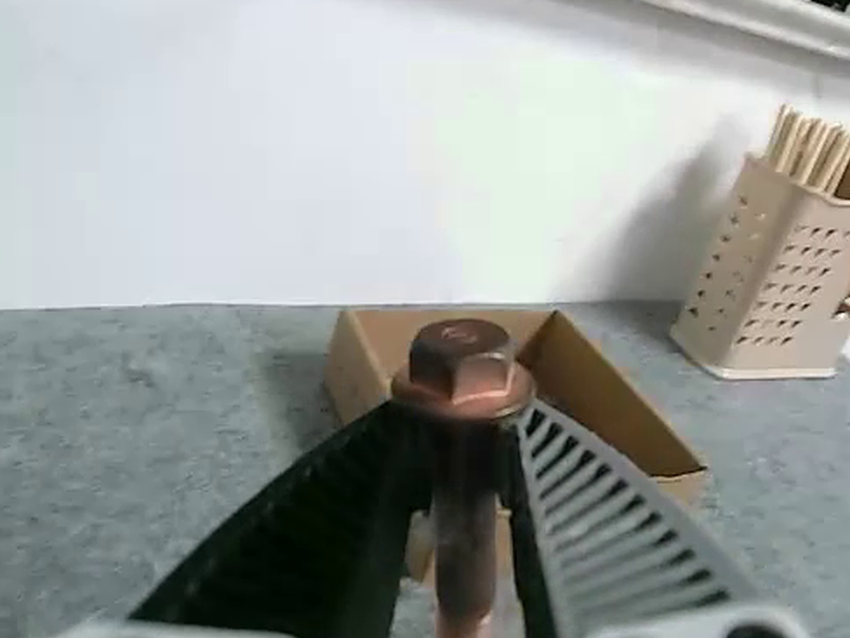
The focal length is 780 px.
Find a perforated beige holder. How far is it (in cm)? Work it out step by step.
Position in the image: (803, 275)
Endpoints: (752, 377), (830, 197)
Apparent span = √((830 - 752)² + (377 - 197)²) = 196 px
Physical span ≈ 16.4 cm
Distance from the camera = focal length · physical span / apparent span = 780 · 16.4 / 196 = 65.3 cm
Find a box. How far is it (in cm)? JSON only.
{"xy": [604, 386], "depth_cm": 50.3}
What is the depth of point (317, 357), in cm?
49.6
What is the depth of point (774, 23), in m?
0.593
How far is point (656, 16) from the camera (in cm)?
57.4
